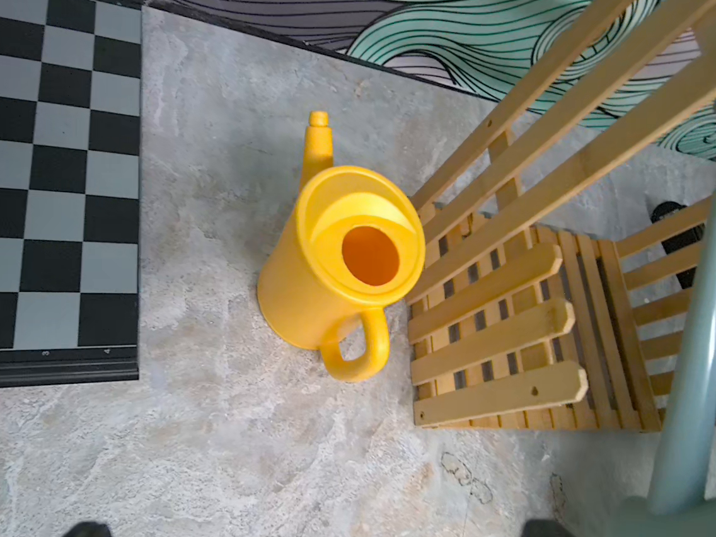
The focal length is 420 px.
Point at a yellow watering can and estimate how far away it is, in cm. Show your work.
Location: (317, 269)
Endpoints: (284, 230), (420, 273)
Span in pixels = √((420 − 284)² + (273 − 230)²) = 143 px
Real span ≈ 9.4 cm
Depth = focal length × real span / span in pixels = 420 × 9.4 / 143 = 27.6 cm
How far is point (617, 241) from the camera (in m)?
0.519
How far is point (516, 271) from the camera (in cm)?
28.4
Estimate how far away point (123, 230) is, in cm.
30.9
